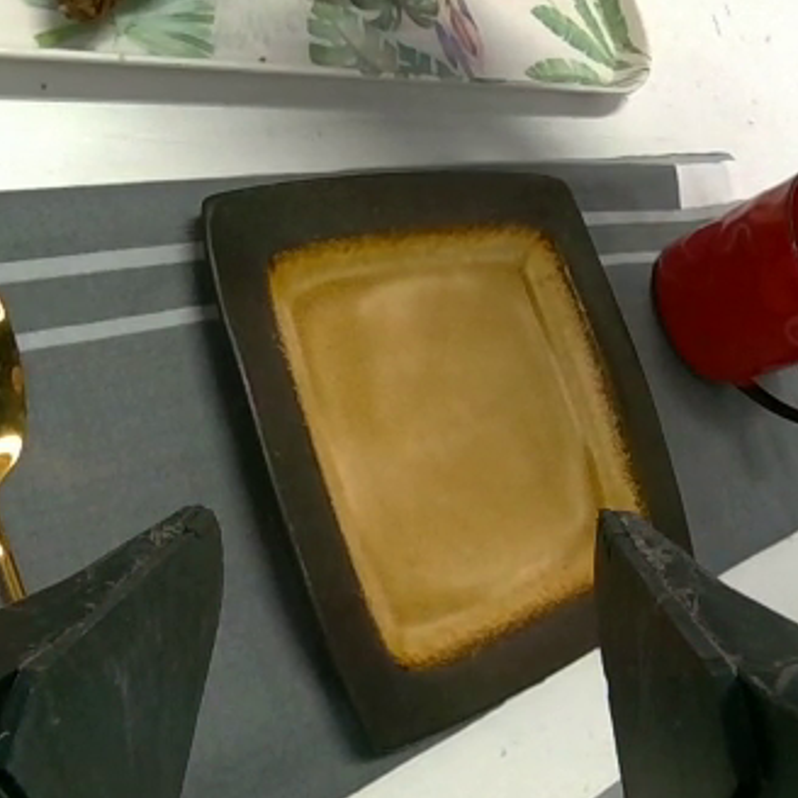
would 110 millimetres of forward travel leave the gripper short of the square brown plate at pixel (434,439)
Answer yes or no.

Yes.

